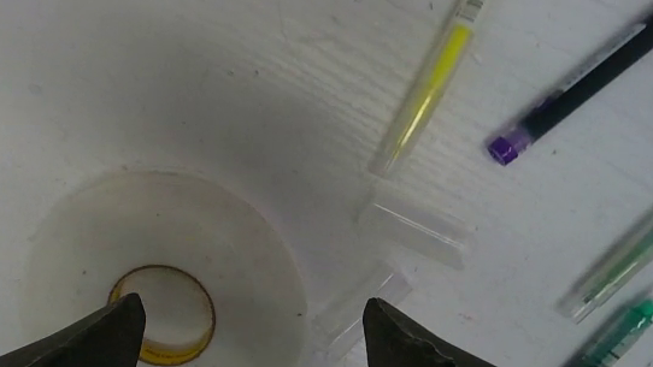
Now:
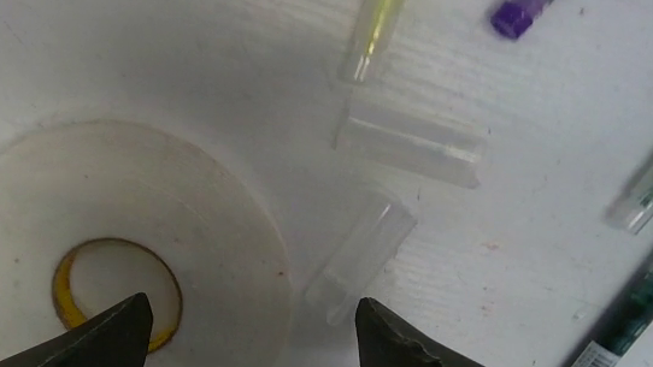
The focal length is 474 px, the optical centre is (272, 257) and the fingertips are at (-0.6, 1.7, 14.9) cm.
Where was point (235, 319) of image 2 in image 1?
[255, 346]
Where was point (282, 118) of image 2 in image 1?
[320, 193]
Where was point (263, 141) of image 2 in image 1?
[302, 208]
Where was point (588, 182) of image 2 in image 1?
[547, 277]
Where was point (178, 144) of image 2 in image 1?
[236, 201]
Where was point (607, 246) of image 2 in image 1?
[556, 329]
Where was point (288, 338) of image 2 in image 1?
out of view
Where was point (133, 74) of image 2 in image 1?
[209, 141]
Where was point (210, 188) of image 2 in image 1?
[254, 238]
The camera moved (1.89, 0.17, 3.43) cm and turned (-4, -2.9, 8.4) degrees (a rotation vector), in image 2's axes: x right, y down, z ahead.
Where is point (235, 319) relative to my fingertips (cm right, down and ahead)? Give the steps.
Match in image 1: (255, 346)
Lens distortion: small
With the camera's turn undone = (255, 346) rotated by (4, 2.9, -8.4) degrees = (290, 312)
Parallax in x = 290 − 235 = 55 px
Pixels from centre = 290 − 272 = 18 px
Depth = (focal length × move right − pixels from centre × move ahead) / parallax = (474 × 1.89 − 18 × 3.43) / 55 = (895.86 − 61.74) / 55 = 834.12 / 55 = 15.2 cm
Right of the camera = (x − centre x) × depth / focal length = (235 − 272) × 15.2 / 474 = -1.2 cm
Down from the camera = (y − centre y) × depth / focal length = (319 − 257) × 15.2 / 474 = 2.0 cm
Offset = (right, down, depth) − fingertips = (-1.2, 2.0, 15.2) − (-0.6, 1.7, 14.9) = (-0.6, 0.3, 0.3) cm
If I closed now, would that point be between the fingertips? yes
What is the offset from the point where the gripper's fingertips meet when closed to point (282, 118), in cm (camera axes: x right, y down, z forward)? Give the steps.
Match in image 1: (320, 193)
Lens distortion: small
With the camera's turn undone = (320, 193) rotated by (4, 2.9, -8.4) degrees = (333, 150)
Parallax in x = 333 − 282 = 51 px
Pixels from centre = 333 − 272 = 61 px
Depth = (focal length × move right − pixels from centre × move ahead) / parallax = (474 × 1.89 − 61 × 3.43) / 51 = (895.86 − 209.23) / 51 = 686.63 / 51 = 13.5 cm
Right of the camera = (x − centre x) × depth / focal length = (282 − 272) × 13.5 / 474 = 0.3 cm
Down from the camera = (y − centre y) × depth / focal length = (118 − 257) × 13.5 / 474 = -4.0 cm
Offset = (right, down, depth) − fingertips = (0.3, -4.0, 13.5) − (-0.6, 1.7, 14.9) = (0.9, -5.7, -1.4) cm
If I closed now, would that point be between the fingertips? no
